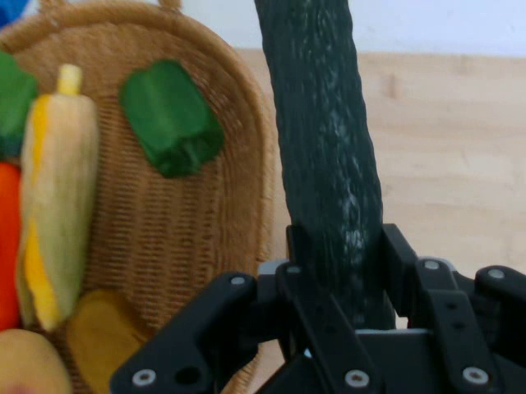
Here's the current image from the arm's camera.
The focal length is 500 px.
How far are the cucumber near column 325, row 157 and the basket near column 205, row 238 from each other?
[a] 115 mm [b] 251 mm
[b]
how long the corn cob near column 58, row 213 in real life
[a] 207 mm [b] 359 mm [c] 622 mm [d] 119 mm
[a]
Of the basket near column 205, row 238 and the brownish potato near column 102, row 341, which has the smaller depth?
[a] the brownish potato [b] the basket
[a]
